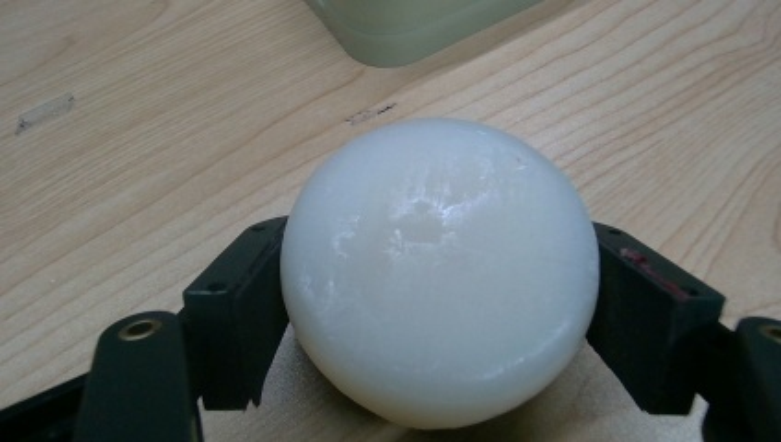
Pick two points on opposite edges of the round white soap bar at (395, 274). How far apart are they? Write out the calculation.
Real size ≈ 5.4 cm
Edges: (282, 274), (597, 274)
Size in pixels = 597 − 282 = 315 px
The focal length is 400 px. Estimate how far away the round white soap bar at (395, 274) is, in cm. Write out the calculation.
Distance = focal length × real size / size in pixels = 400 × 5.4 / 315 = 6.9 cm
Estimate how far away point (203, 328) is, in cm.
6.5
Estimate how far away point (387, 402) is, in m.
0.063
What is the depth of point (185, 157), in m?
0.138
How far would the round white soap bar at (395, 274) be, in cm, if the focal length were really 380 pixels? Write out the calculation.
Distance = focal length × real size / size in pixels = 380 × 5.4 / 315 = 6.5 cm
